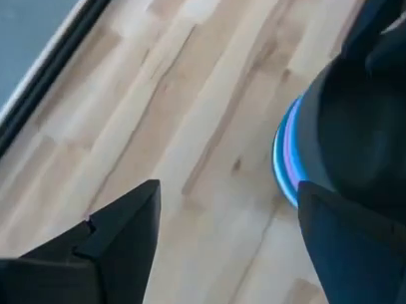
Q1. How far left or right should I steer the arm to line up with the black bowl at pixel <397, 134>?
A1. 157 millimeters to the right

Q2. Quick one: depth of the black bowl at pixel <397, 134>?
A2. about 272 millimeters

